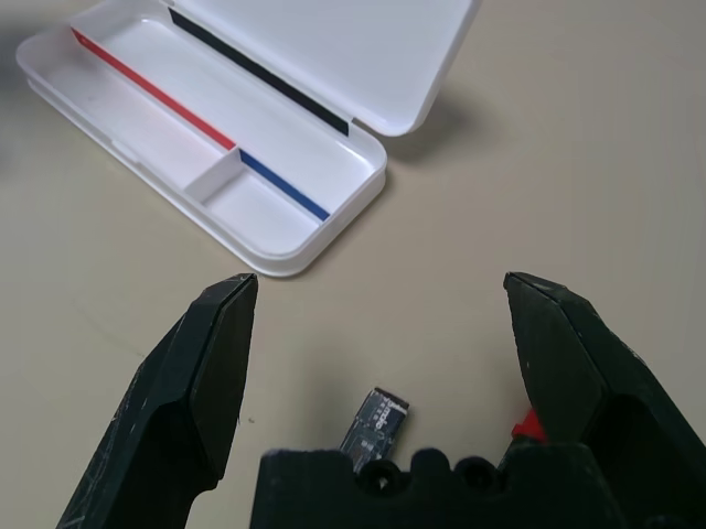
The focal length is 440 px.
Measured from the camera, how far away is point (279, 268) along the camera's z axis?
0.181 meters

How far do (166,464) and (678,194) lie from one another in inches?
9.78

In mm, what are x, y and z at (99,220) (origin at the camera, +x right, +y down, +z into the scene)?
(-106, -19, 186)

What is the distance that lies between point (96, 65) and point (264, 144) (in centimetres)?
10.4

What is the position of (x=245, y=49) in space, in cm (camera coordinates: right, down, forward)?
(-5.4, -11.6, 23.2)

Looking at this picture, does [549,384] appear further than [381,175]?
No

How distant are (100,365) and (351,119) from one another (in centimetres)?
15.2

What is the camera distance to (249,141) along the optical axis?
0.700ft

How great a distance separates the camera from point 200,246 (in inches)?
7.20

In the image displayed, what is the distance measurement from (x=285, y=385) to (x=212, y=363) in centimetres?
8.1

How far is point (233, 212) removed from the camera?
0.196 meters

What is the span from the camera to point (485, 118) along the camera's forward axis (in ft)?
0.752

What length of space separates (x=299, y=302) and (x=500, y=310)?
0.083m

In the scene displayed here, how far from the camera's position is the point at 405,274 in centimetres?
18.5

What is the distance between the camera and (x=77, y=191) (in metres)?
0.193

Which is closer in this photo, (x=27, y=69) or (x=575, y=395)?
(x=575, y=395)

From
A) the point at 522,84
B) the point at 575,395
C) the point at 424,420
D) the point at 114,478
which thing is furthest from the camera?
the point at 522,84

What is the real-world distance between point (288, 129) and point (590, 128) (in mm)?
160

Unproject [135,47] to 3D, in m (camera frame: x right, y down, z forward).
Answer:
(-0.117, -0.121, 0.240)

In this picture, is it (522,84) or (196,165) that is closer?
(196,165)

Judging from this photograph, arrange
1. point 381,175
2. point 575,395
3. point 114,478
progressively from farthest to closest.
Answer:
point 381,175 > point 575,395 > point 114,478

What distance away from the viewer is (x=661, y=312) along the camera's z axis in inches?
7.21

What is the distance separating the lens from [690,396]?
16.7 centimetres
